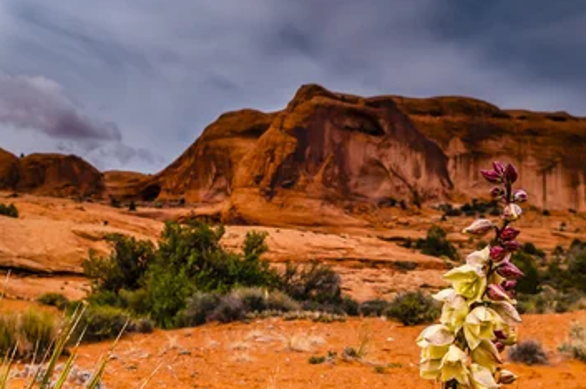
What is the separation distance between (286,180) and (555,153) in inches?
1367

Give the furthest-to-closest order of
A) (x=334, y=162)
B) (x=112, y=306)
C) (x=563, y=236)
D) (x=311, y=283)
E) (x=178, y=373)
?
(x=334, y=162) → (x=563, y=236) → (x=311, y=283) → (x=112, y=306) → (x=178, y=373)

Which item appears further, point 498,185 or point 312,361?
point 312,361

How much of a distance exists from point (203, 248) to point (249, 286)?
5.06ft

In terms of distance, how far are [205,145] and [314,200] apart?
2113cm

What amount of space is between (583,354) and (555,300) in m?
6.90

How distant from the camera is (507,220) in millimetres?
1519

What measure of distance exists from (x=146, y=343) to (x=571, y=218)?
52464 mm

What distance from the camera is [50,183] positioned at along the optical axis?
2492 inches

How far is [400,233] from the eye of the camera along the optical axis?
3634 cm

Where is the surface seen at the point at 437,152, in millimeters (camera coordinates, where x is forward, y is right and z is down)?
(57953, 15749, -4568)

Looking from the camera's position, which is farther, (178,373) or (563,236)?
(563,236)

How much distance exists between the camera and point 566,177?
59607 mm

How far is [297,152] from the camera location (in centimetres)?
4561

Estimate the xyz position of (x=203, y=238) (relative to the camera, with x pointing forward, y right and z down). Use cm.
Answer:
(1293, -229, 112)

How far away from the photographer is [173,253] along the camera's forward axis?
12.5 metres

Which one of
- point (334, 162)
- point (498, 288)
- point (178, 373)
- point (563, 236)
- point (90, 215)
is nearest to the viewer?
point (498, 288)

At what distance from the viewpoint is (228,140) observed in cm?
5838

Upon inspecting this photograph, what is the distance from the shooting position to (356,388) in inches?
229

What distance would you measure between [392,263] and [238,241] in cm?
777

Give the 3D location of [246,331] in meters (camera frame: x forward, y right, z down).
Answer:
(8.73, -0.81, 2.36)

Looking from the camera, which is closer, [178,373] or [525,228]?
[178,373]

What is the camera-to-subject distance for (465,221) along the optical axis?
41540 millimetres
